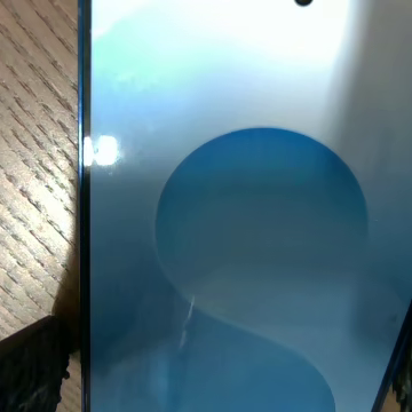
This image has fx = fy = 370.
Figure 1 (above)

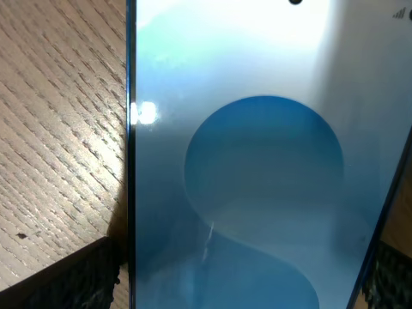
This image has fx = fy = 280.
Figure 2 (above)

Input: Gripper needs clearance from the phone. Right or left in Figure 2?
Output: left
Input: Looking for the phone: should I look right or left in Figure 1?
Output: right
